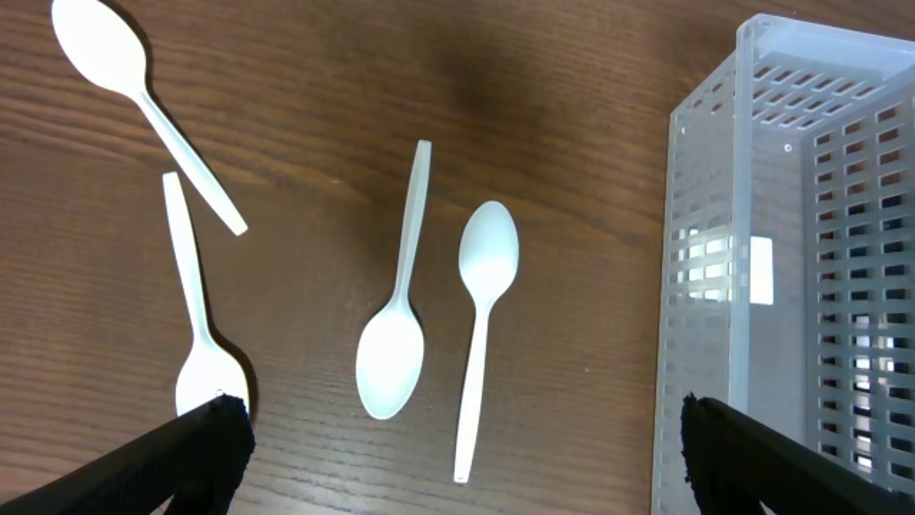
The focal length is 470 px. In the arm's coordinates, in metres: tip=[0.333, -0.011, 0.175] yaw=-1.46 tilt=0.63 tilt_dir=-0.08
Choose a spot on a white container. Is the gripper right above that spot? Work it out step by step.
White container: pixel (787, 342)
Where the gripper would land: (416, 364)
Gap right in the picture: about 0.247 m
Gap up in the picture: about 0.013 m
Picture right, in the arm's axes = (cos(yaw), sin(yaw)) = (cos(-1.46), sin(-1.46)) = (0.111, -0.994)
Picture up, in the arm's axes = (-sin(yaw), cos(yaw)) = (0.994, 0.111)
Move = gap right * picture right + gap up * picture up = 0.247 * (0.111, -0.994) + 0.013 * (0.994, 0.111) = (0.040, -0.244) m
New position = tip + move = (0.333, -0.011) + (0.040, -0.244) = (0.373, -0.255) m
Length of the move = sqrt(0.040^2 + (-0.244)^2) = 0.247 m
Lined up (within 0.02 m)? 0.247 >= 0.02, so no
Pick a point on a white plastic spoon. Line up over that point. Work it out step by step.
White plastic spoon: pixel (100, 43)
Where the gripper would land: (416, 364)
Gap right in the picture: about -0.194 m
Gap up in the picture: about 0.187 m
Picture right, in the arm's axes = (cos(yaw), sin(yaw)) = (cos(-1.46), sin(-1.46)) = (0.111, -0.994)
Picture up, in the arm's axes = (-sin(yaw), cos(yaw)) = (0.994, 0.111)
Move = gap right * picture right + gap up * picture up = -0.194 * (0.111, -0.994) + 0.187 * (0.994, 0.111) = (0.164, 0.214) m
New position = tip + move = (0.333, -0.011) + (0.164, 0.214) = (0.497, 0.203) m
Length of the move = sqrt(0.164^2 + 0.214^2) = 0.270 m
Lined up before moving (within 0.02 m)? 0.270 >= 0.02, so no
